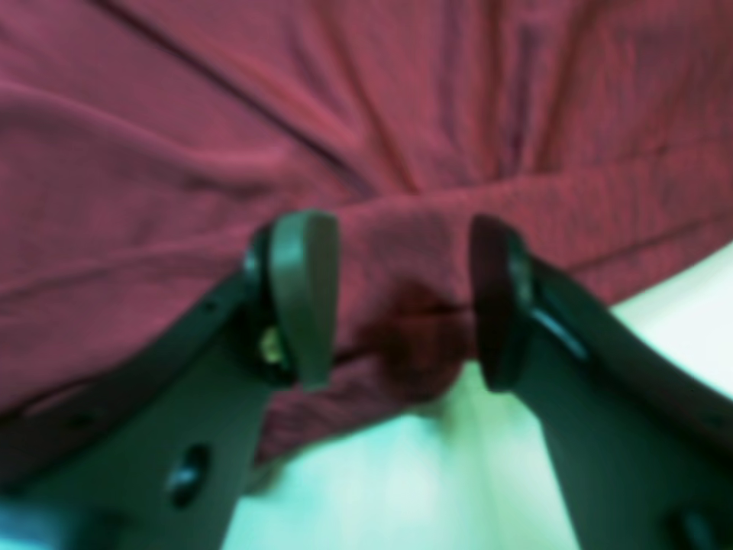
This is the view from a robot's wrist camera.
**Say the depth of the t-shirt located at <370, 114>.**
~15.4 cm

**What's the straight distance from the point at <539, 454> over to the t-shirt located at <370, 114>?**
~13.5 cm

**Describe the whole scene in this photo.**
A dark red piece of fabric with folds and a hem-like band lies across a pale surface. Two dark gripper fingers reach in from the lower left and lower right, near the edge of the cloth. The image is rather blurry, and the pale surface has a greenish tint near the bottom.

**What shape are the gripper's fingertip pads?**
Roughly rectangular with rounded corners

**Depth estimate for the point at <539, 454>, please.**
~14.1 cm

**Say the depth of the point at <340, 449>.**
~15.6 cm

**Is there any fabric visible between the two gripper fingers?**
Yes, part of the fabric lies between the two fingers.

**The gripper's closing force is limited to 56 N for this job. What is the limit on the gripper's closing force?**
The closing force is limited to 56 N.

